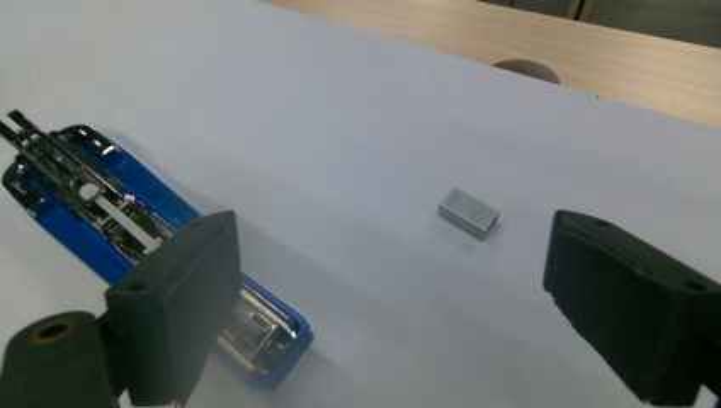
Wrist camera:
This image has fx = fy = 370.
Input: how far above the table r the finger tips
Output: To bring its tips level with the table, the hand must descend 5.2 cm.
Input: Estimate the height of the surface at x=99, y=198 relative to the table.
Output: Relative to the table, the height of the surface at x=99, y=198 is 3.1 cm.
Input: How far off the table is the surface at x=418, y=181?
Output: Relative to the table, the height of the surface at x=418, y=181 is 0.0 cm.
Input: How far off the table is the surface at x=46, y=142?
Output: The surface at x=46, y=142 is 3.1 cm above the table.
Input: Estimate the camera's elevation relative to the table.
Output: The camera is 15.1 cm above the table.
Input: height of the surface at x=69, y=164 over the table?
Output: The surface at x=69, y=164 is 3.0 cm above the table.
